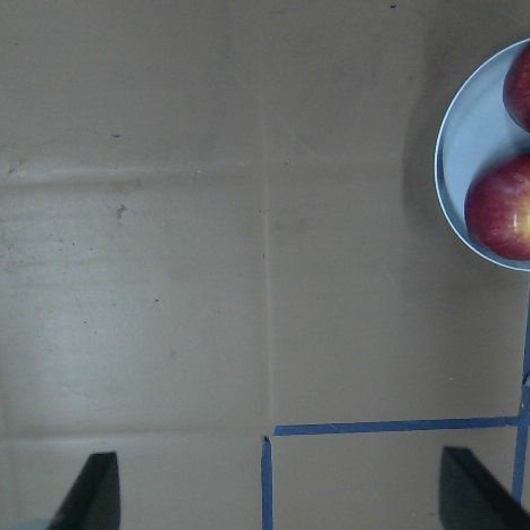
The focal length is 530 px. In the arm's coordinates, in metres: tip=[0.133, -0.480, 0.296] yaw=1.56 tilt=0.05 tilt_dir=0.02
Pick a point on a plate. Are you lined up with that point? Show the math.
Plate: pixel (480, 135)
Spot straight below the gripper: (253, 288)
Error right in the picture ≈ 0.183 m
Error up in the picture ≈ 0.123 m
Picture right, in the arm's axes = (cos(yaw), sin(yaw)) = (cos(1.56), sin(1.56)) = (0.011, 1.000)
Picture up, in the arm's axes = (-sin(yaw), cos(yaw)) = (-1.000, 0.011)
Move = error right × picture right + error up × picture up = 0.183 × (0.011, 1.000) + 0.123 × (-1.000, 0.011) = (-0.121, 0.184) m
Target = tip + move = (0.133, -0.480) + (-0.121, 0.184) = (0.012, -0.296) m
Distance to move = √((-0.121)² + 0.184²) = 0.220 m
Lined up (within 0.02 m)? 0.220 ≥ 0.02, so no
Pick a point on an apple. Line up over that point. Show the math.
Apple: pixel (526, 204)
Spot straight below the gripper: (253, 288)
Error right in the picture ≈ 0.190 m
Error up in the picture ≈ 0.069 m
Picture right, in the arm's axes = (cos(yaw), sin(yaw)) = (cos(1.56), sin(1.56)) = (0.011, 1.000)
Picture up, in the arm's axes = (-sin(yaw), cos(yaw)) = (-1.000, 0.011)
Move = error right × picture right + error up × picture up = 0.190 × (0.011, 1.000) + 0.069 × (-1.000, 0.011) = (-0.067, 0.191) m
Target = tip + move = (0.133, -0.480) + (-0.067, 0.191) = (0.066, -0.289) m
Distance to move = √((-0.067)² + 0.191²) = 0.202 m
Already lined up (within 0.02 m)? 0.202 ≥ 0.02, so no
